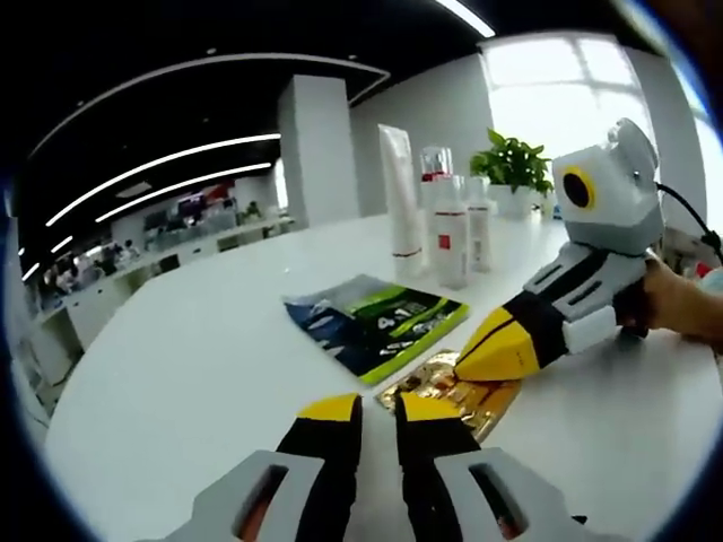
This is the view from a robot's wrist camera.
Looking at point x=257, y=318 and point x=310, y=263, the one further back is point x=310, y=263.
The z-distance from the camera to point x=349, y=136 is 252 cm.
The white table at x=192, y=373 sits 15 cm from the camera.
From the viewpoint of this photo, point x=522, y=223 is 67 cm away.
